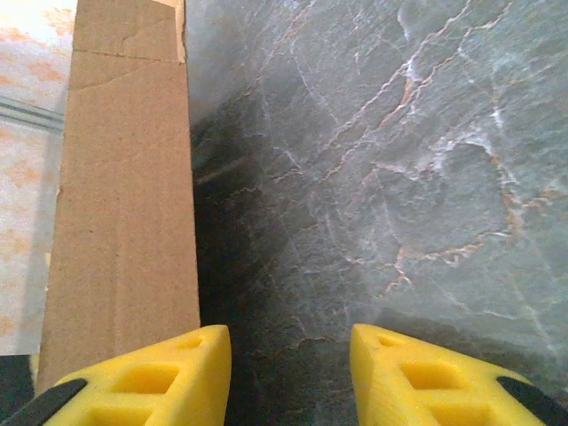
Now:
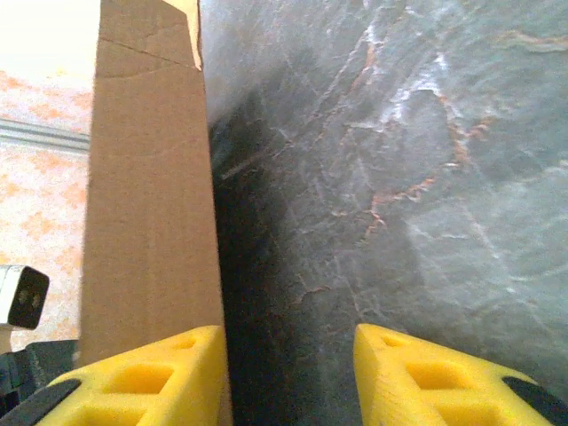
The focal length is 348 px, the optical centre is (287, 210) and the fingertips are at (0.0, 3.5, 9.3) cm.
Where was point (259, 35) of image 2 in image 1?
[268, 42]
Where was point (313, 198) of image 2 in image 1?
[323, 236]
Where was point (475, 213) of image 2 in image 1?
[527, 294]
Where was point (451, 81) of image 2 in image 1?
[508, 141]
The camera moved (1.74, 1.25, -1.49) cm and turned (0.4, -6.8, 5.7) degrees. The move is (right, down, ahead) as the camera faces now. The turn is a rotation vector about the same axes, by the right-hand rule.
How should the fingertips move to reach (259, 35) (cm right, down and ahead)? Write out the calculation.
Match in image 1: (268, 42)
Lens distortion: small
Corrected for the turn = (268, 42) rotated by (-0.4, 6.8, -5.7) degrees = (293, 46)
Parallax in x = 293 - 259 = 34 px
Pixels from centre = 293 - 287 = 6 px
Depth = (focal length * move right - pixels from centre * move ahead) / parallax = (348 * 1.74 - 6 * (-1.49)) / 34 = (605.52 - (-8.94)) / 34 = 614.46 / 34 = 18.1 cm
Right of the camera = (x - centre x) * depth / focal length = (259 - 287) * 18.1 / 348 = -1.5 cm
Down from the camera = (y - centre y) * depth / focal length = (35 - 210) * 18.1 / 348 = -9.1 cm
Offset = (right, down, depth) - fingertips = (-1.5, -9.1, 18.1) - (0.0, 3.5, 9.3) = (-1.5, -12.6, 8.8) cm
Between the fingers? no
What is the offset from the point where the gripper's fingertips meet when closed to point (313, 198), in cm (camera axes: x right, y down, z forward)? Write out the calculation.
Match in image 1: (323, 236)
Lens distortion: small
Corrected for the turn = (323, 236) rotated by (-0.4, 6.8, -5.7) degrees = (368, 233)
Parallax in x = 368 - 313 = 55 px
Pixels from centre = 368 - 287 = 81 px
Depth = (focal length * move right - pixels from centre * move ahead) / parallax = (348 * 1.74 - 81 * (-1.49)) / 55 = (605.52 - (-120.69)) / 55 = 726.21 / 55 = 13.2 cm
Right of the camera = (x - centre x) * depth / focal length = (313 - 287) * 13.2 / 348 = 1.0 cm
Down from the camera = (y - centre y) * depth / focal length = (198 - 210) * 13.2 / 348 = -0.5 cm
Offset = (right, down, depth) - fingertips = (1.0, -0.5, 13.2) - (0.0, 3.5, 9.3) = (1.0, -4.0, 3.9) cm
Between the fingers? no
